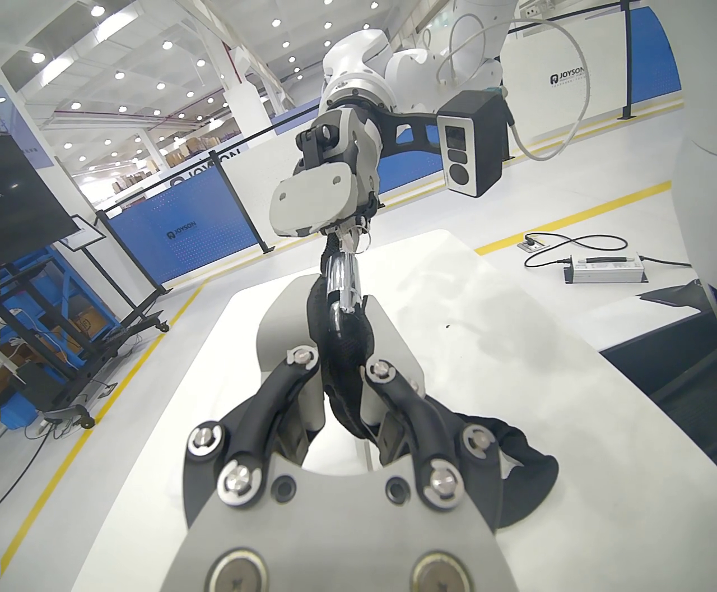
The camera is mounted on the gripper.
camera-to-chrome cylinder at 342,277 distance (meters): 0.13
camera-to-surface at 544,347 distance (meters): 0.31
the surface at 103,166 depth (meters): 3.71
